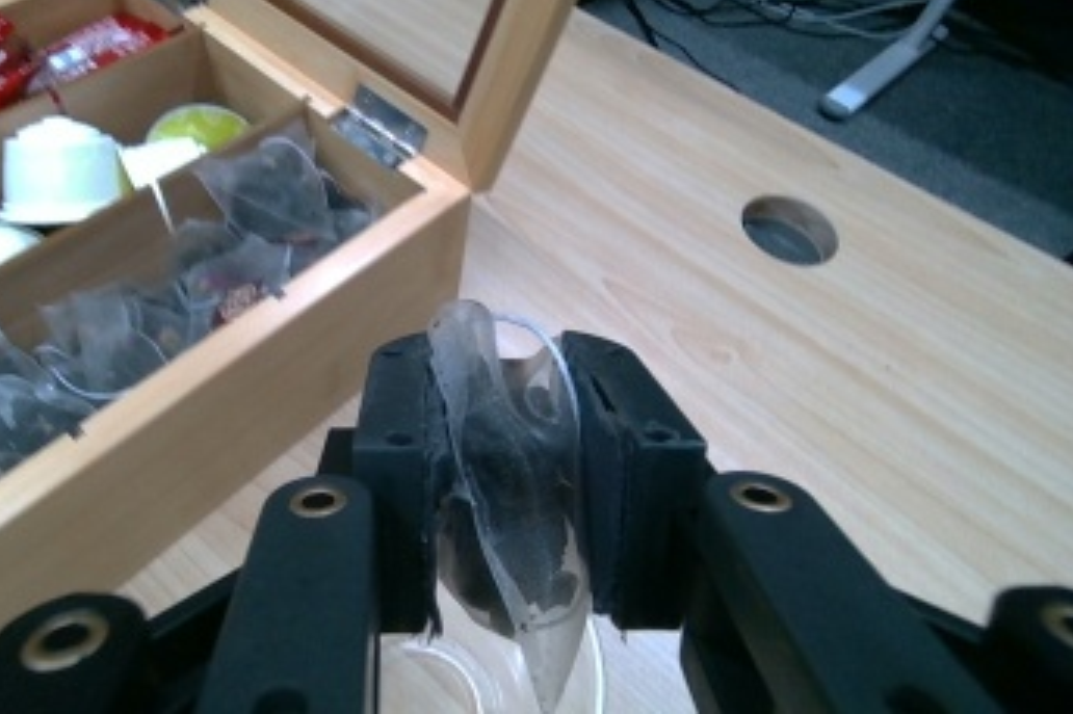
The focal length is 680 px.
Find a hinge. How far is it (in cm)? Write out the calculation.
Position in the image: (372, 126)
Opposite edges: (365, 152), (394, 108)
Span in the image = √((394 - 365)² + (152 - 108)²) = 53 px
Physical span ≈ 2.0 cm
Distance = focal length × physical span / span in the image = 680 × 2.0 / 53 = 25.7 cm
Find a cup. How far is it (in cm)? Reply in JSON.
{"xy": [60, 157], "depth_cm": 24.4}
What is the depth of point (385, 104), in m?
0.259
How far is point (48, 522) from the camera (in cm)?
18.0
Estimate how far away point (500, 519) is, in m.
0.086
